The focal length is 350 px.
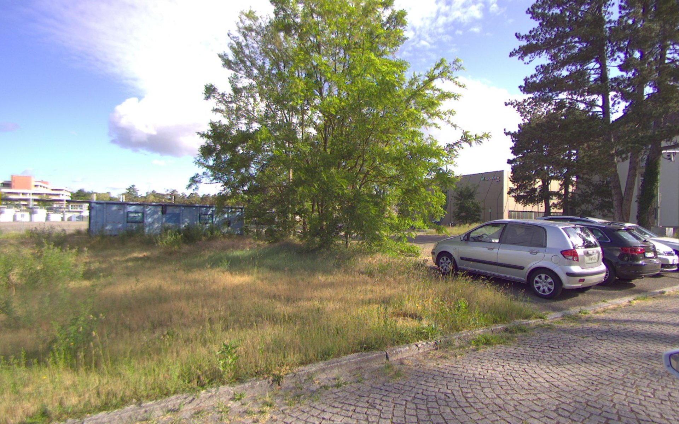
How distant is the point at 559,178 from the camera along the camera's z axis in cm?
4517

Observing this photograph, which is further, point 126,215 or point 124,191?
point 124,191

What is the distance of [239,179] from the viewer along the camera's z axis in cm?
1399

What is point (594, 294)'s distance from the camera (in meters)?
7.10

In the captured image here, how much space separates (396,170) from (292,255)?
12.9 ft

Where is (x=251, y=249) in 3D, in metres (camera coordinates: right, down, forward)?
(-2.74, 1.03, 10.54)

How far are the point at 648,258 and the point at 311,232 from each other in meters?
8.72

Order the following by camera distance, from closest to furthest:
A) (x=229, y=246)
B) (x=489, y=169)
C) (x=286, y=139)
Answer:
(x=286, y=139) < (x=229, y=246) < (x=489, y=169)

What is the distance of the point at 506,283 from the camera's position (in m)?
7.66

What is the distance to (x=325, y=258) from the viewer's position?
9.33 m

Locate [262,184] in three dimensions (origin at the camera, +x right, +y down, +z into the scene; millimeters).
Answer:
(-3212, -1149, 14098)

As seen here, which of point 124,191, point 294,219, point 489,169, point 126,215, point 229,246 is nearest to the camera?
point 229,246

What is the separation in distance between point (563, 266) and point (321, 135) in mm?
8956

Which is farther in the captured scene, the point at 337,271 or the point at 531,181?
the point at 531,181

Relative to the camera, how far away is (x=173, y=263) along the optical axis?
8.90 meters

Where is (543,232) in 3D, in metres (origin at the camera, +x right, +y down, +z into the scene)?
(4.05, 0.35, 7.01)

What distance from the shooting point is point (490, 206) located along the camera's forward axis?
209 ft

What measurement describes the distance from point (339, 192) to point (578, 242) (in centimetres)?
526

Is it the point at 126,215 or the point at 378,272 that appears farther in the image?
the point at 126,215

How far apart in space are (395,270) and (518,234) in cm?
281

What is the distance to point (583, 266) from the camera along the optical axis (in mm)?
6661

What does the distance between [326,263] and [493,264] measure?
3.95 metres

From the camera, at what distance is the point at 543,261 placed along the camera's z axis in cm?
686
